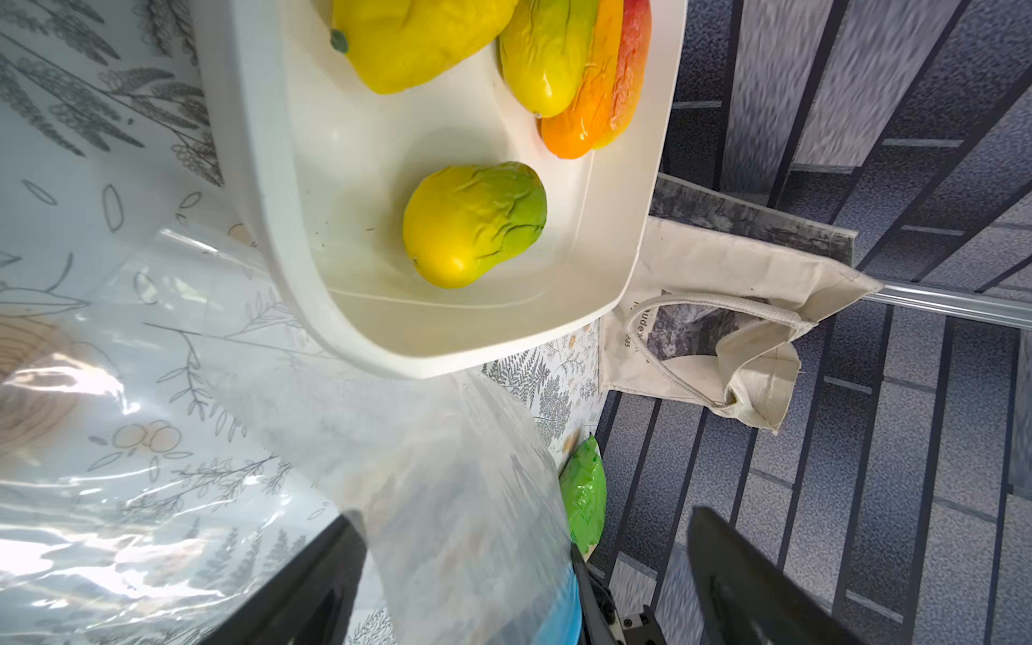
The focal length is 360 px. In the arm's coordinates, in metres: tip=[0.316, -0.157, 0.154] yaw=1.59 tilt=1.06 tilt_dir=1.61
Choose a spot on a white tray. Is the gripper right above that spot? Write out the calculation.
White tray: at (328, 151)
Where the gripper would land: (246, 375)
Offset right in the picture ≈ 0.056 m
Offset up in the picture ≈ 0.081 m
Picture right, in the arm's axes = (cos(yaw), sin(yaw)) = (cos(1.59), sin(1.59)) = (-0.019, 1.000)
Picture up, in the arm's axes = (-sin(yaw), cos(yaw)) = (-1.000, -0.019)
Move = offset right × picture right + offset up × picture up = 0.056 × (-0.019, 1.000) + 0.081 × (-1.000, -0.019) = (-0.082, 0.054) m
Goal = tip + move = (0.316, -0.157) + (-0.082, 0.054) = (0.234, -0.103) m
Length of the move = √((-0.082)² + 0.054²) = 0.098 m
Lined up (within 0.02 m)? 0.098 ≥ 0.02, so no
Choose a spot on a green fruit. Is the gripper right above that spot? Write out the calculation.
Green fruit: at (478, 209)
Where the gripper would land: (246, 375)
Offset right in the picture ≈ 0.099 m
Offset up in the picture ≈ 0.055 m
Picture right, in the arm's axes = (cos(yaw), sin(yaw)) = (cos(1.59), sin(1.59)) = (-0.019, 1.000)
Picture up, in the arm's axes = (-sin(yaw), cos(yaw)) = (-1.000, -0.019)
Move = offset right × picture right + offset up × picture up = 0.099 × (-0.019, 1.000) + 0.055 × (-1.000, -0.019) = (-0.057, 0.098) m
Goal = tip + move = (0.316, -0.157) + (-0.057, 0.098) = (0.259, -0.059) m
Length of the move = √((-0.057)² + 0.098²) = 0.113 m
Lined up (within 0.02 m)? 0.113 ≥ 0.02, so no
